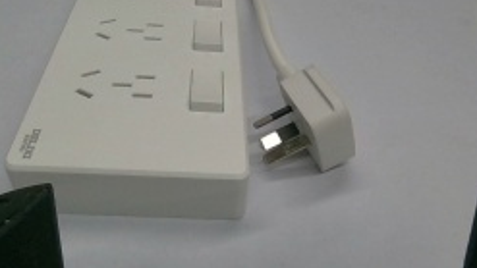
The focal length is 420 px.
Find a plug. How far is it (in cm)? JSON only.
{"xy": [319, 134], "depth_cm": 16.3}
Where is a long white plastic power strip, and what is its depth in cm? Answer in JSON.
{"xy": [132, 135], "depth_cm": 15.6}
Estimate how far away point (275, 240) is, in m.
0.160
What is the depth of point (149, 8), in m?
0.217
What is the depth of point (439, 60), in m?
0.257
